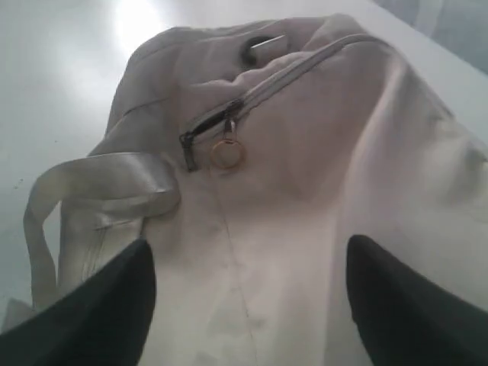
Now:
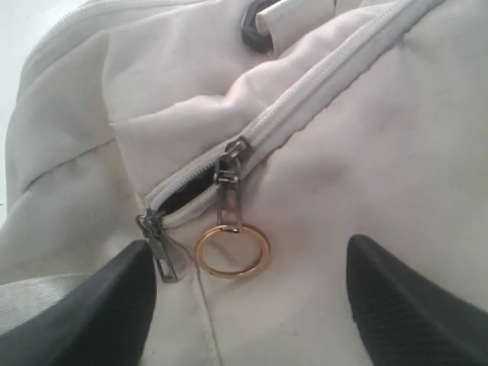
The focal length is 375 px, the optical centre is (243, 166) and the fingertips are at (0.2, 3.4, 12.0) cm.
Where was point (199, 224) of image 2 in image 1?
[212, 141]
